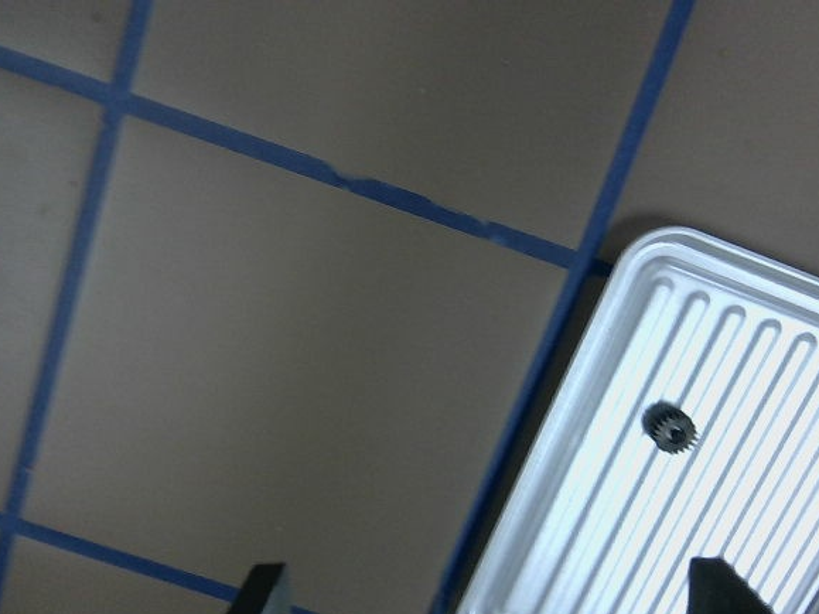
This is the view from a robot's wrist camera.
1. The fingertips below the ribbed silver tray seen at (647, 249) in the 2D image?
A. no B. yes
B
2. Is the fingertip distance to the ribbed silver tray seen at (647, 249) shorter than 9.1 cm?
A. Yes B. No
B
